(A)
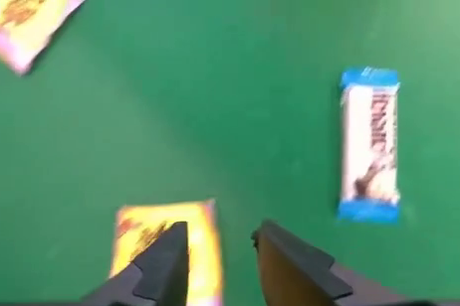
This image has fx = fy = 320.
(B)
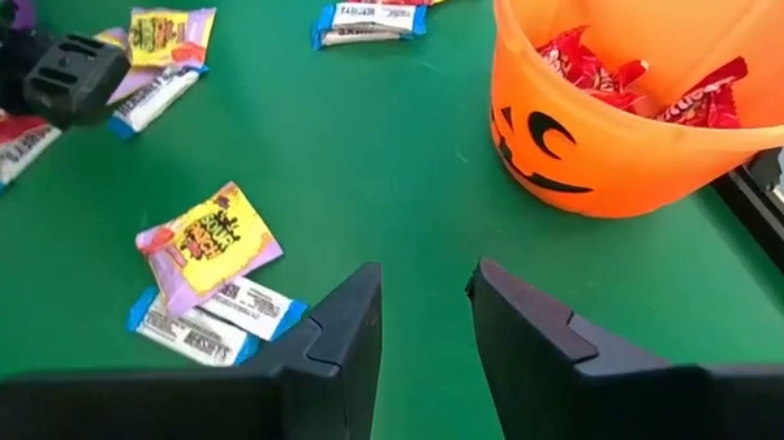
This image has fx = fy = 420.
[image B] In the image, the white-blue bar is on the left.
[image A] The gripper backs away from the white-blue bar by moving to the left.
